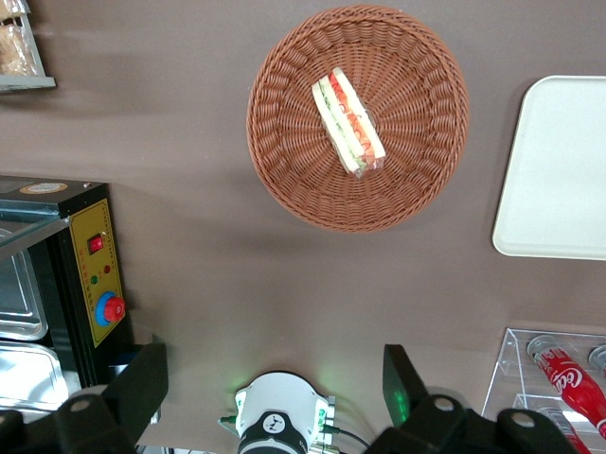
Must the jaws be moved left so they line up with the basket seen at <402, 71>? nope
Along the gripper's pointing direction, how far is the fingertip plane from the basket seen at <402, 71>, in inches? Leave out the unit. 14.5
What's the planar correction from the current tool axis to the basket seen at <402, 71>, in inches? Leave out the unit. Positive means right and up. (5.7, 8.3)
